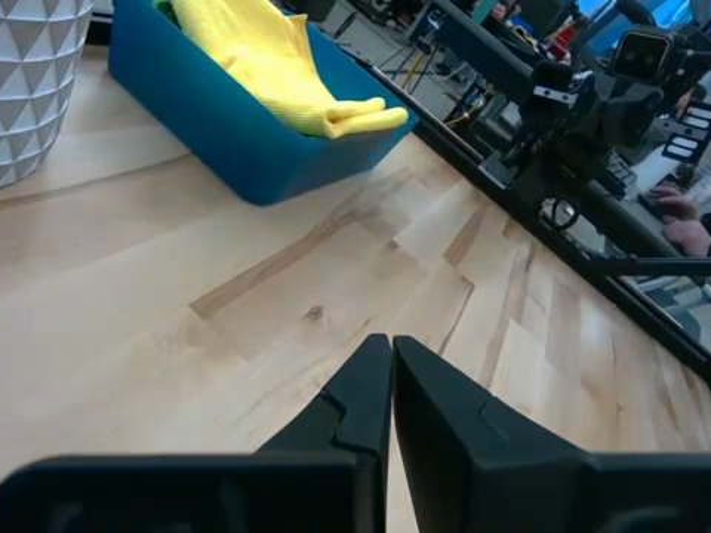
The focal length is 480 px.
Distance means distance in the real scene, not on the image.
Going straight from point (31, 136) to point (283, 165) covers 149 mm.
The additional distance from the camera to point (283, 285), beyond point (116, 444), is 116 mm.
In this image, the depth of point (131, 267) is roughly 219 mm.
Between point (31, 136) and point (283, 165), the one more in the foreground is point (31, 136).
